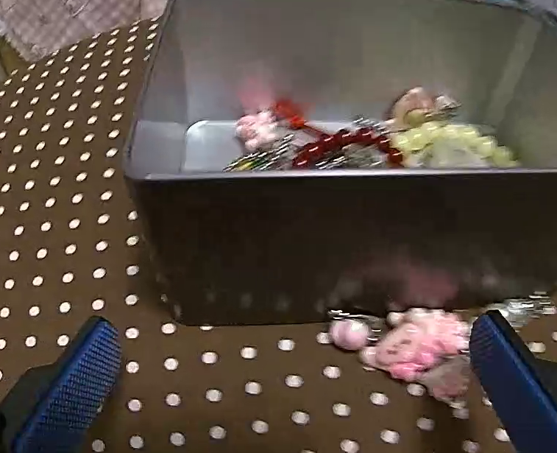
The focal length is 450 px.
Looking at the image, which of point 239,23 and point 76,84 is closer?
point 239,23

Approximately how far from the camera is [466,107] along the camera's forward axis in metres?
0.19

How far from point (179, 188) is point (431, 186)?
0.169ft

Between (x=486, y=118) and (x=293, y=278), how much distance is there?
0.437 ft

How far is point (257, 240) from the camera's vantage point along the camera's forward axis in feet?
0.34

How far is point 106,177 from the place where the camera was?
6.86 inches

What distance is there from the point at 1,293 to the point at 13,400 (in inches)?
3.16

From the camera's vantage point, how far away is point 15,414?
70 mm

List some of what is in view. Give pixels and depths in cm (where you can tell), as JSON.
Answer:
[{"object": "pink charm", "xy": [256, 127], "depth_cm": 18.2}, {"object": "silver chain", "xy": [409, 344]}, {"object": "pale yellow bead string", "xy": [453, 149]}, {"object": "red bead bracelet", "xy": [343, 144]}, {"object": "grey metal box", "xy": [387, 239], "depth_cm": 10.6}]

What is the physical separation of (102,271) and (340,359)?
0.08 meters

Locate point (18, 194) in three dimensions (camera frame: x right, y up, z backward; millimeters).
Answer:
(-108, 11, -166)

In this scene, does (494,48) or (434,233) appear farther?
(494,48)

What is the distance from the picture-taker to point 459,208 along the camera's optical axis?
0.322ft

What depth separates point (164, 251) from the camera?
10.6 centimetres

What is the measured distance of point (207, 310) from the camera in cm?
13.0

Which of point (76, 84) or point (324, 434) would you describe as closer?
point (324, 434)

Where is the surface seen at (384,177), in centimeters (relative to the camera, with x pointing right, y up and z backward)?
(2.1, 1.0, -8.9)

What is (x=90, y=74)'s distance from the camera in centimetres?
21.6
